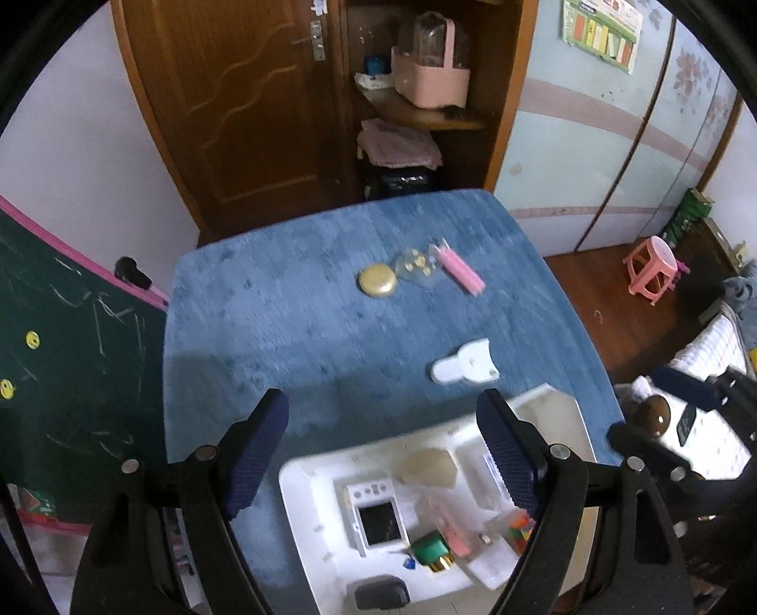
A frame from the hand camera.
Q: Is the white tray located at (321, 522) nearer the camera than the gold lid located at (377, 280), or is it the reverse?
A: The white tray.
